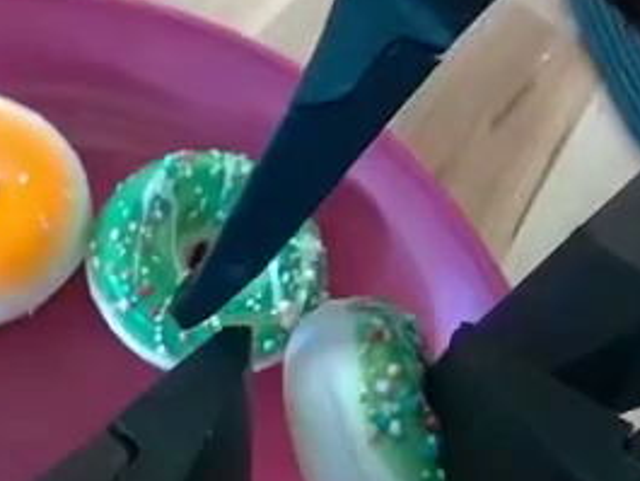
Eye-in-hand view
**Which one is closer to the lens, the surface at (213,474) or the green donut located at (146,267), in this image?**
Going with the surface at (213,474).

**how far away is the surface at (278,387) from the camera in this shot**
Around 16.8 centimeters.

